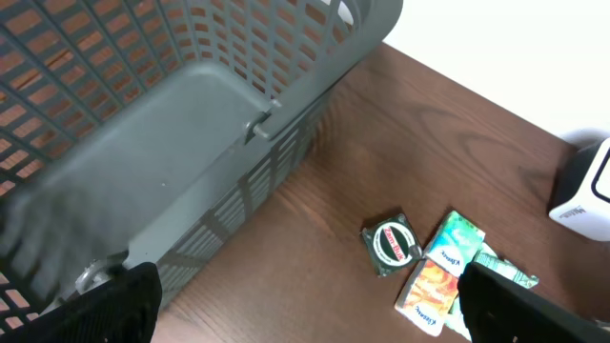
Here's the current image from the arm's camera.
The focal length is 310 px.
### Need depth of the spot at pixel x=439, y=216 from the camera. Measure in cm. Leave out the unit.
44.4

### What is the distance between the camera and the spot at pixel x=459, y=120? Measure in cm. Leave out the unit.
50.8

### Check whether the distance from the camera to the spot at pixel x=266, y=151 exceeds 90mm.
yes

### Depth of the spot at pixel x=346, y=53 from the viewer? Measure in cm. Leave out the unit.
18.2

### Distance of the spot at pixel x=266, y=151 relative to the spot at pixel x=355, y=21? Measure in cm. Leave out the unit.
13.5

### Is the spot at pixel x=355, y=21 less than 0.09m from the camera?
no

